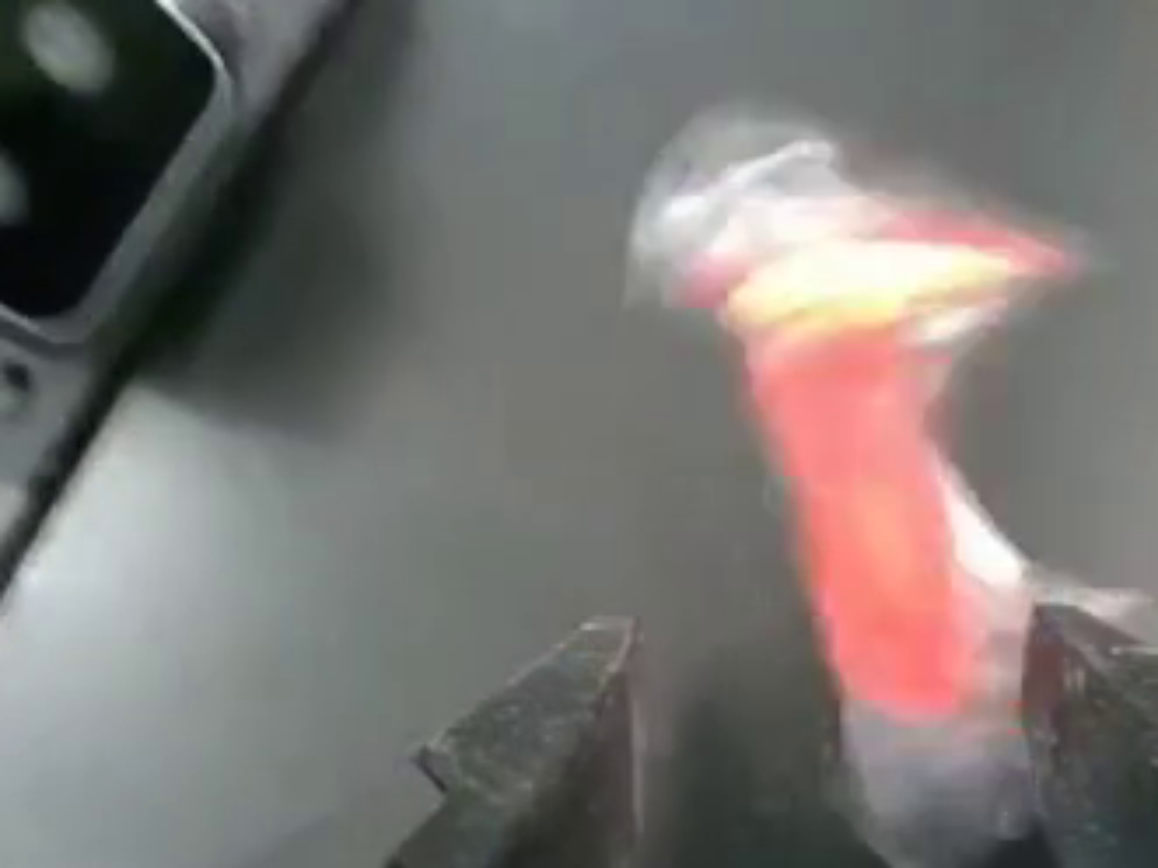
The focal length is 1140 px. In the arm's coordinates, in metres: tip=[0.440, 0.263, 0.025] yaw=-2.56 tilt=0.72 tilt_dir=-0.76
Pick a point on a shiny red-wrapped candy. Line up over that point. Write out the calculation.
Shiny red-wrapped candy: at (876, 491)
Spot straight below the gripper: (847, 704)
Error right in the image ≈ 0.004 m
Error up in the image ≈ 0.024 m
Image right, in the arm's axes = (cos(yaw), sin(yaw)) = (cos(-2.56), sin(-2.56)) = (-0.836, -0.549)
Image up, in the arm's axes = (-sin(yaw), cos(yaw)) = (0.549, -0.836)
Move = error right * image right + error up * image up = 0.004 * (-0.836, -0.549) + 0.024 * (0.549, -0.836) = (0.010, -0.022) m
New position = tip + move = (0.440, 0.263) + (0.010, -0.022) = (0.450, 0.241) m
Length of the move = sqrt(0.010^2 + (-0.022)^2) = 0.024 m
Already lined up (within 0.02 m)? 0.024 >= 0.02, so no
